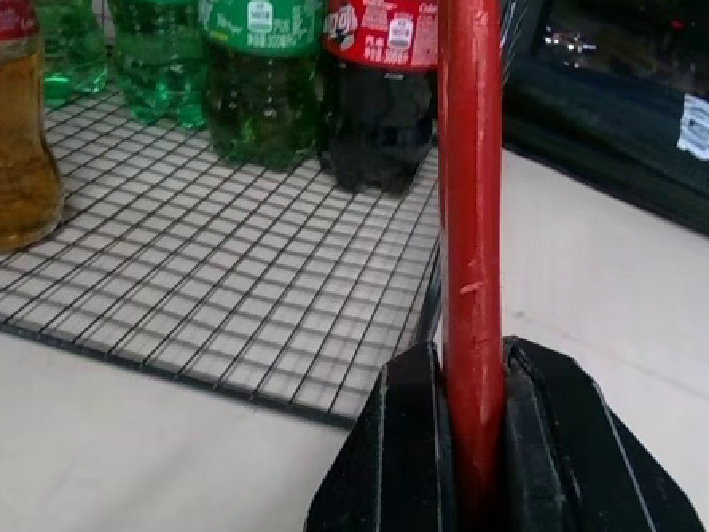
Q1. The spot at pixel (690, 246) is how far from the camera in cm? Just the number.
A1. 37.0

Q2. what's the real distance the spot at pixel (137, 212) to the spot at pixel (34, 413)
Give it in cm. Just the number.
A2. 12.1

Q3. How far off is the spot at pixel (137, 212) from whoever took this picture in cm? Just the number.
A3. 28.9

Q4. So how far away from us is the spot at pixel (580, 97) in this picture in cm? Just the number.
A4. 43.5

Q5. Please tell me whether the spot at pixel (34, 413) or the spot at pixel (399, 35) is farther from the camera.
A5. spot at pixel (399, 35)

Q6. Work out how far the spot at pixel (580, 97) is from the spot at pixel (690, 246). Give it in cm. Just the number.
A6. 13.2

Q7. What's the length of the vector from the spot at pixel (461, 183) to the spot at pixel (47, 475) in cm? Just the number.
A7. 15.1

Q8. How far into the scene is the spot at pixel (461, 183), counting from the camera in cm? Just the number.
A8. 7.3

